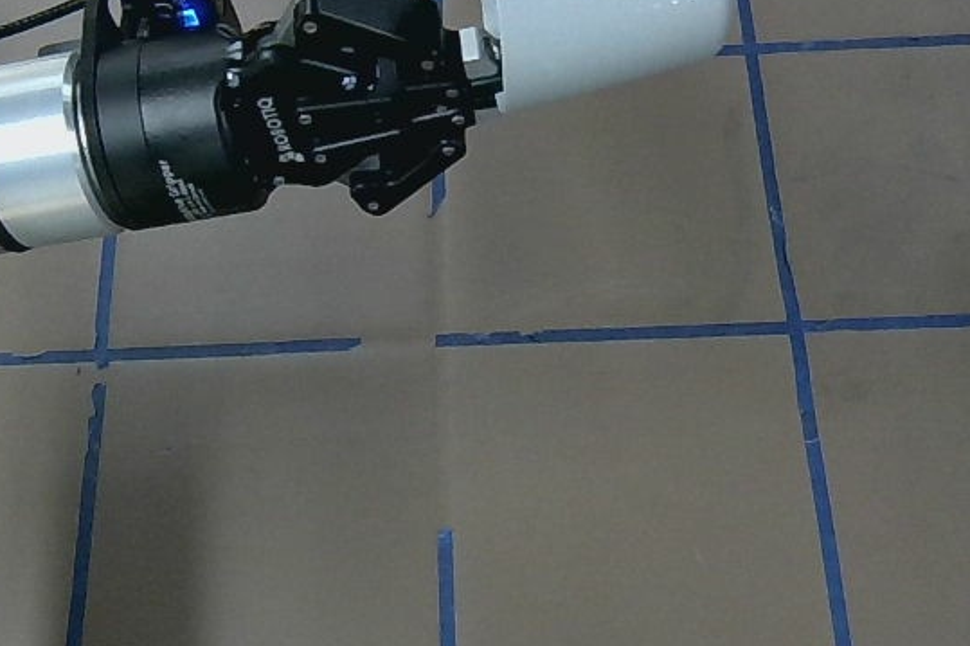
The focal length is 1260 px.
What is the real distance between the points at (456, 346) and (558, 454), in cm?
10.6
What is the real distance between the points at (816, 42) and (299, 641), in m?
0.60
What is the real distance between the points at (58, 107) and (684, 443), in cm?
50.5
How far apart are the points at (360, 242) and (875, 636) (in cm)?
43.8
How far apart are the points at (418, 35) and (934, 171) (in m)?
0.59
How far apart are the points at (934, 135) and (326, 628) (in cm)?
57.2
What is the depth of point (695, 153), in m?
0.94
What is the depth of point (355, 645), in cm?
79.9
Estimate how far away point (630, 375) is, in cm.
86.5
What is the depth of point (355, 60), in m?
0.48
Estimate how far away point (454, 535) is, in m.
0.83
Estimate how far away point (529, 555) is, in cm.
81.8
